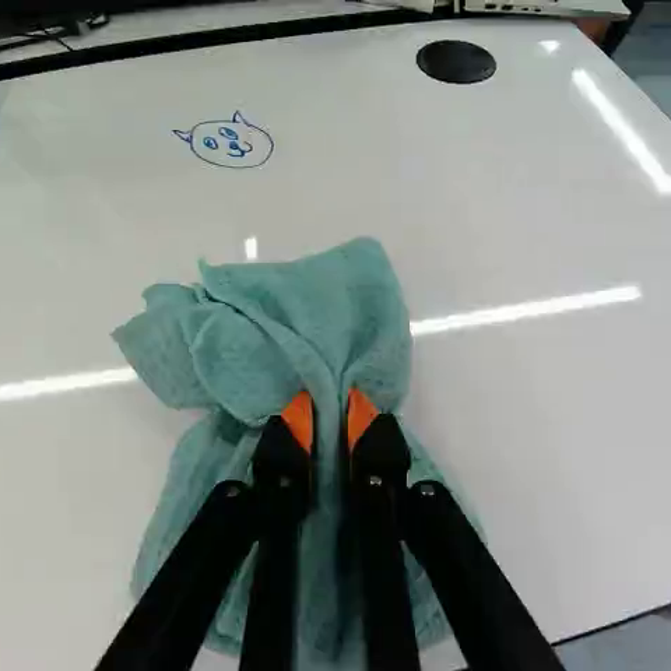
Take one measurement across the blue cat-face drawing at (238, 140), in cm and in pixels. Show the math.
Actual size ~ 7.2 cm
Opposite edges: (195, 154), (266, 132)
Size in the image = sqrt((266 - 195)**2 + (154 - 132)**2) = 74 px
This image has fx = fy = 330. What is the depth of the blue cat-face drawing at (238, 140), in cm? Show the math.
Depth = focal length * actual size / size in the image = 330 * 7.2 / 74 = 32.1 cm
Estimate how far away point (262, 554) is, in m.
0.10
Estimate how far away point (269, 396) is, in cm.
18.0
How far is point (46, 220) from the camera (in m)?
0.28
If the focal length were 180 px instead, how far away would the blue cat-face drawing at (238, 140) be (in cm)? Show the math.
Depth = focal length * actual size / size in the image = 180 * 7.2 / 74 = 17.5 cm
